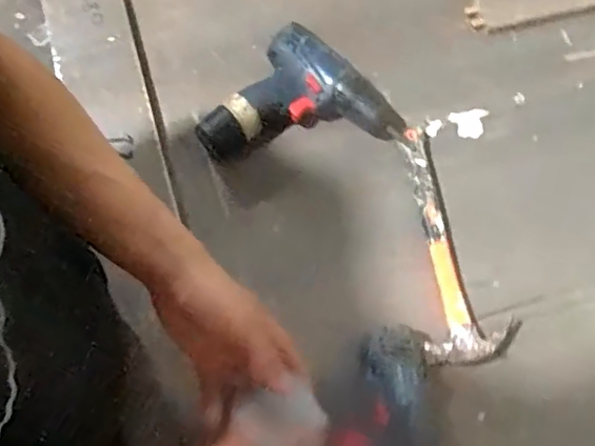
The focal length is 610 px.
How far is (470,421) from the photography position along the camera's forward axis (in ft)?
1.93

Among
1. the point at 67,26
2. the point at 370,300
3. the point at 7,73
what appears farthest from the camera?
the point at 67,26

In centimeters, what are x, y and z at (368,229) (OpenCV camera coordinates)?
(7.7, 0.8, 66.9)

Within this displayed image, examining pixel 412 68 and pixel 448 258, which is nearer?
pixel 448 258

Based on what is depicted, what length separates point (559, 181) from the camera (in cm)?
70.7

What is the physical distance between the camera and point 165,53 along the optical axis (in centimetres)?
73.5

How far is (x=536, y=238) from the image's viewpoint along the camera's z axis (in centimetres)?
68.0

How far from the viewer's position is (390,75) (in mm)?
750

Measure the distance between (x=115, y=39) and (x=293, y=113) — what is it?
0.23 meters

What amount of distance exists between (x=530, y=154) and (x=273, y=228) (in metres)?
0.32

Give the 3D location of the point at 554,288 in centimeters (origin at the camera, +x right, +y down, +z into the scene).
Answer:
(27.5, 7.0, 65.9)

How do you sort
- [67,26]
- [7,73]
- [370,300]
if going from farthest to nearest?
1. [67,26]
2. [370,300]
3. [7,73]

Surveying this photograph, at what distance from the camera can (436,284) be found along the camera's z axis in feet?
2.08

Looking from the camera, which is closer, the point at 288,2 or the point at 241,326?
the point at 241,326

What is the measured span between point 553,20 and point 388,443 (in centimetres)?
56.6

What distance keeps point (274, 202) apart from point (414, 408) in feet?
0.87

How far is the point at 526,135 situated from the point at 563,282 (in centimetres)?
18.3

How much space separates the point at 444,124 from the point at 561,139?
0.460 ft

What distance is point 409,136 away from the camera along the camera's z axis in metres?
0.69

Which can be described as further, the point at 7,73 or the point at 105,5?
the point at 105,5

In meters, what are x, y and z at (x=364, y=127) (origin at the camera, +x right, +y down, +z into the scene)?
(0.077, -0.108, 0.697)

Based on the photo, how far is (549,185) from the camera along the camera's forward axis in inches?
27.71

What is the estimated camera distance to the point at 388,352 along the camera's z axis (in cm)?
57.6
